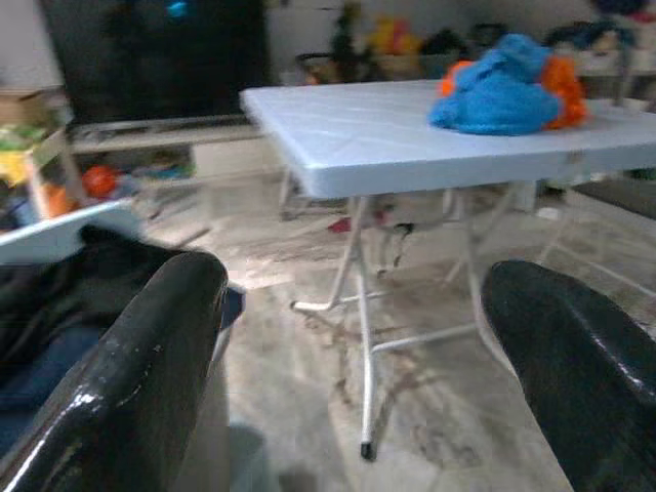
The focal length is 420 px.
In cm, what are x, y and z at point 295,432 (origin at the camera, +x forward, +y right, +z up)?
(99.4, -8.6, -44.7)

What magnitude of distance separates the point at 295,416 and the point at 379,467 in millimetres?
235

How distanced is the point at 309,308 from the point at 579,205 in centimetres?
88.9

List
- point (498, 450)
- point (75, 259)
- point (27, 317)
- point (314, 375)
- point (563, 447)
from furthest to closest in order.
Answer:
point (314, 375), point (498, 450), point (75, 259), point (27, 317), point (563, 447)

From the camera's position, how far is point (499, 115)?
0.628m

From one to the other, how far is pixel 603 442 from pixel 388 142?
537 mm

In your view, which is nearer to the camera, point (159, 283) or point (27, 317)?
point (159, 283)

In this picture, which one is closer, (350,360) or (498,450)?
(498,450)

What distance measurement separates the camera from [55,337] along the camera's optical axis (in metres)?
0.381

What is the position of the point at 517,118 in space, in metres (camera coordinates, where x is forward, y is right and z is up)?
(0.628, 0.278, 0.189)

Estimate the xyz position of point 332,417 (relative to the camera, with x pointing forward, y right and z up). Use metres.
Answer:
(1.031, 0.002, -0.428)

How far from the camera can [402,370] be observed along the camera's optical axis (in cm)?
116.3

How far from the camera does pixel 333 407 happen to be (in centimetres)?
105.6

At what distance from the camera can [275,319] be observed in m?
1.357

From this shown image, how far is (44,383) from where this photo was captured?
35.5cm

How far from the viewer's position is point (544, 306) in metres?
0.079

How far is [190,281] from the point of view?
83 mm

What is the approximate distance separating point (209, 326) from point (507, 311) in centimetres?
6.5

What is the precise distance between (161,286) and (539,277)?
75 mm

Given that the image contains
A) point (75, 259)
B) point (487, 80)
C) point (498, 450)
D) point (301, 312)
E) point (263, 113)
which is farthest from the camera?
point (301, 312)

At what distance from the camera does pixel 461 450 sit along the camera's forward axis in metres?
0.952

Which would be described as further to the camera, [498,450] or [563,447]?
[498,450]

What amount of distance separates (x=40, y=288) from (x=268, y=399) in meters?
0.762
